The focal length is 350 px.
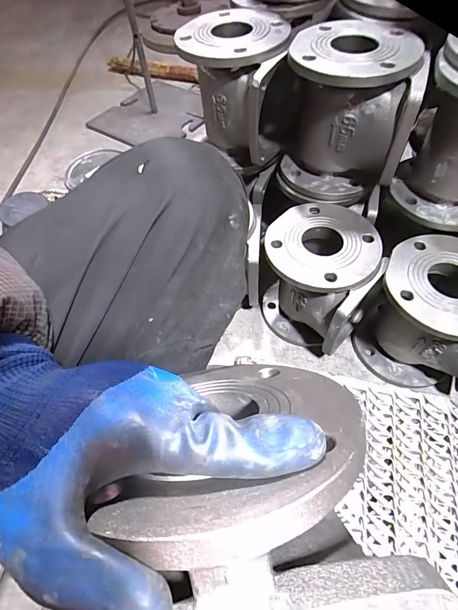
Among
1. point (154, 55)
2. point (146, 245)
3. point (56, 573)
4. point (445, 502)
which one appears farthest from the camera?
point (154, 55)

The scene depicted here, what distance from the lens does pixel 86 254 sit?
9.60 inches

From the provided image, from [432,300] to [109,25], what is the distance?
1479 millimetres

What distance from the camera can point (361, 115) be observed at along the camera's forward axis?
0.479m

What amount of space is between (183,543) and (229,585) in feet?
0.081

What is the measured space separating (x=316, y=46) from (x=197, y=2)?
1060mm

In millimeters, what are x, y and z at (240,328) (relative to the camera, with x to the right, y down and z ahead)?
(24, 48, 705)

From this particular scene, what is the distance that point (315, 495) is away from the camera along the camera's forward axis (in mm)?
138

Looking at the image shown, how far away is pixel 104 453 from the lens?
142mm

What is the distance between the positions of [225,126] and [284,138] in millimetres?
126

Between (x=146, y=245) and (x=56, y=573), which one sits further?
(x=146, y=245)

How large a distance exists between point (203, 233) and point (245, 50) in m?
0.381

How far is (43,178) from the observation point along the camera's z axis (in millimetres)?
1029

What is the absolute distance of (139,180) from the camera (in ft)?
0.794

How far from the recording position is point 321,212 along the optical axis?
1.883ft

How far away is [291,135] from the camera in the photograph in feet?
2.064

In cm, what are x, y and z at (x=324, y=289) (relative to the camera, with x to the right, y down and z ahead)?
(14.0, -2.3, 50.8)

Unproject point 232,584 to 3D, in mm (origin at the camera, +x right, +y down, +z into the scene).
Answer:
(1, 105, 129)

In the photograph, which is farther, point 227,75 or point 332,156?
point 332,156

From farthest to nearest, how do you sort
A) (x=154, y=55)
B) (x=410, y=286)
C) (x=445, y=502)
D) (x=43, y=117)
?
(x=154, y=55), (x=43, y=117), (x=410, y=286), (x=445, y=502)

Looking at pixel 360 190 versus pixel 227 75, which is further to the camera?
pixel 360 190

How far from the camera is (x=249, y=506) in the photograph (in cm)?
13.5

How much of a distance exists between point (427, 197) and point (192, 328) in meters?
0.471
